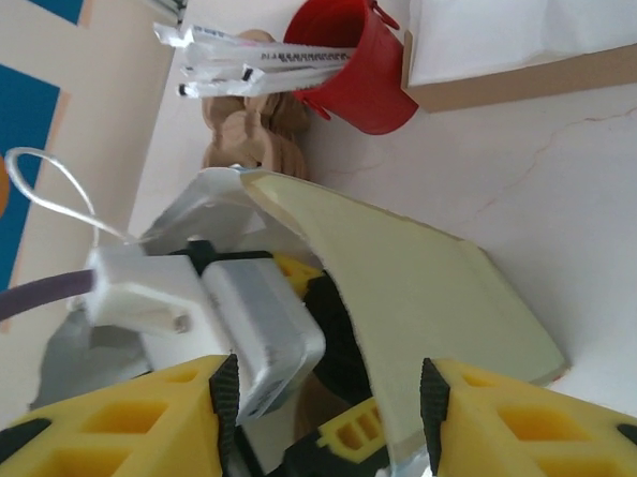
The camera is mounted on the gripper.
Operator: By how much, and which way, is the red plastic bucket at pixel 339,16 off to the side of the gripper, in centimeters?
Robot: 0.9cm right
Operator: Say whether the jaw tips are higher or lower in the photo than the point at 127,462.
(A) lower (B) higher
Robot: B
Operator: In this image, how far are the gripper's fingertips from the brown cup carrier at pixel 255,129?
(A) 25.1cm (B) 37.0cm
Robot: B
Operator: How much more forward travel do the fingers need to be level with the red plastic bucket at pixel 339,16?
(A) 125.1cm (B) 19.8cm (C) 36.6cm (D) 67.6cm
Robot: C
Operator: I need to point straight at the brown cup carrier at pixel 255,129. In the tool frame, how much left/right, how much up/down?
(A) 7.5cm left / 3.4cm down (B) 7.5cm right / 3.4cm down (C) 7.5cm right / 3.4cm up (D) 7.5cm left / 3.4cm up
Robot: A
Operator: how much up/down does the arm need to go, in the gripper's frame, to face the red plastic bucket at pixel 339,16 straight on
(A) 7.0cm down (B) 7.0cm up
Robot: B
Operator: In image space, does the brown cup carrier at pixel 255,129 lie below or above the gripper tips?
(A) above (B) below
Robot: A
